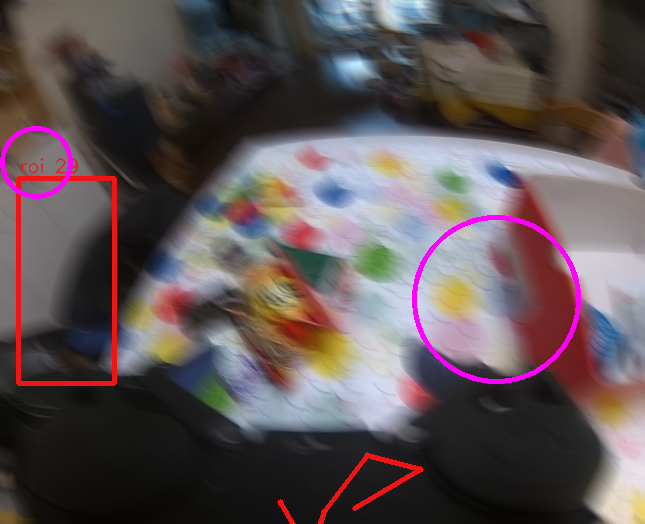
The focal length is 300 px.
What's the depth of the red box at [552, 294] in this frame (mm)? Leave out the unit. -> 186
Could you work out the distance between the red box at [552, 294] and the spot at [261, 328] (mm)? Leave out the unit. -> 248
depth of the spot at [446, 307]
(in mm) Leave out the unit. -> 285
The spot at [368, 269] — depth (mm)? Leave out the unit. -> 334
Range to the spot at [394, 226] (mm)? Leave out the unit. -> 366
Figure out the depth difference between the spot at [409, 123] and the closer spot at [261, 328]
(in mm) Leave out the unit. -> 1730
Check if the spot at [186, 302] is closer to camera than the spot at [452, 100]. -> yes
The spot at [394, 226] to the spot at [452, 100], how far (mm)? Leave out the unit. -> 1739
